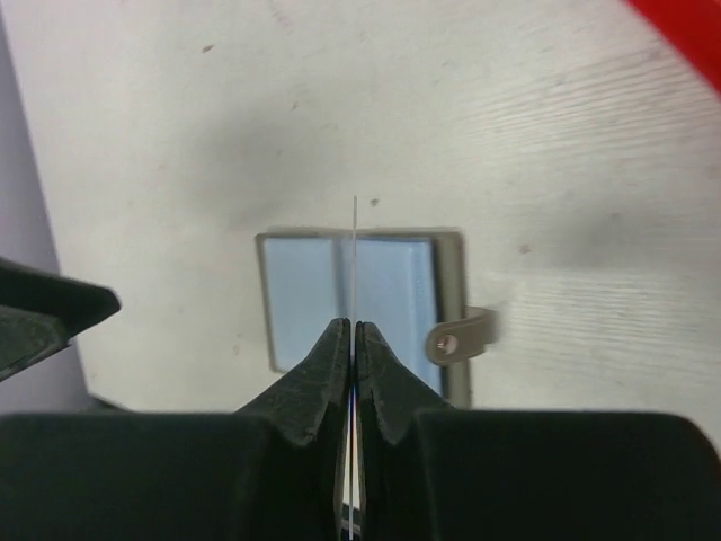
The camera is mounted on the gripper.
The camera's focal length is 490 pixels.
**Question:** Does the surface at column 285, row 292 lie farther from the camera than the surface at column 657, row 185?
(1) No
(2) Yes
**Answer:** (2) Yes

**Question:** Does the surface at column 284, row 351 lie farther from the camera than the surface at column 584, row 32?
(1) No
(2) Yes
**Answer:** (2) Yes

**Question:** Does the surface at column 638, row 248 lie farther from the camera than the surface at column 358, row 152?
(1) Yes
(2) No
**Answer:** (2) No

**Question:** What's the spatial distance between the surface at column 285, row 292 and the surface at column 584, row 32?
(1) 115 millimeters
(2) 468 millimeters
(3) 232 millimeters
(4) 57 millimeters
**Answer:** (3) 232 millimeters

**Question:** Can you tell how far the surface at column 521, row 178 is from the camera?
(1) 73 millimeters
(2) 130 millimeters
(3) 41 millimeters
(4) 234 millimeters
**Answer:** (4) 234 millimeters

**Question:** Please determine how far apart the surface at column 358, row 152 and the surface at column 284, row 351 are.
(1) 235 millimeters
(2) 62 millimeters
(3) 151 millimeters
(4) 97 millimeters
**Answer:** (3) 151 millimeters

